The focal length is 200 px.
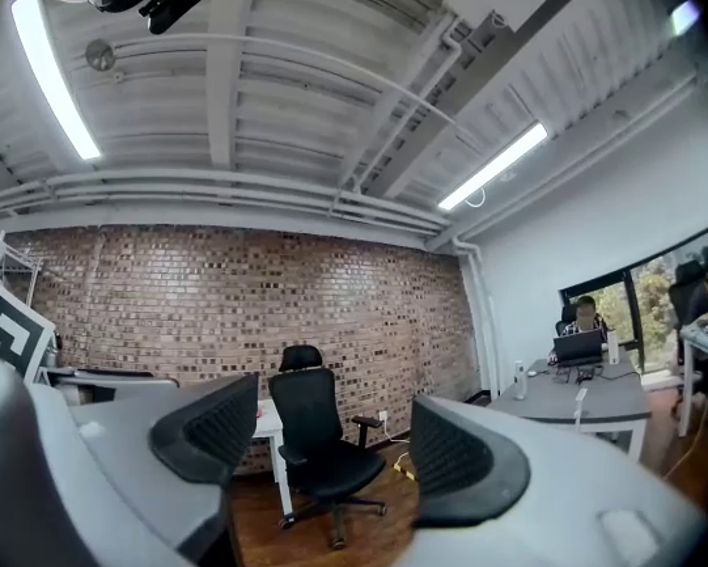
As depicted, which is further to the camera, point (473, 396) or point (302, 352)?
point (473, 396)

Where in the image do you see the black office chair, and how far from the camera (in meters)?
(316,434), 1.113 meters

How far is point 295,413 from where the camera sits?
1.112 m

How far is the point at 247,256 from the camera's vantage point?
63.97 inches

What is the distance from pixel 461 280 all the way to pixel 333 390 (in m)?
2.697

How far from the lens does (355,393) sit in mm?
1713

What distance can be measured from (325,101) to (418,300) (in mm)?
2267

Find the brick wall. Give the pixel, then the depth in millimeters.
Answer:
[238,297], 1485 millimeters

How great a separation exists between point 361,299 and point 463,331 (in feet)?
5.816

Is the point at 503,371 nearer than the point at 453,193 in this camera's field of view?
No

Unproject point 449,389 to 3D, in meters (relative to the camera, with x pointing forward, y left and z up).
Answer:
(2.277, -1.254, -1.357)

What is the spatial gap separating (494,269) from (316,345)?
2673mm

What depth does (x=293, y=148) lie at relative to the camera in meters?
1.535

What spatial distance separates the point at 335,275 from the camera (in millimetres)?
1994

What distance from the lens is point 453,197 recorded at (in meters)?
1.664

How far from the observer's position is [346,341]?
1832 millimetres

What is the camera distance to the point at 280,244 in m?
1.814

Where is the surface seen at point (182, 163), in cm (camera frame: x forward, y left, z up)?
(128.2, 157.9, 115.1)
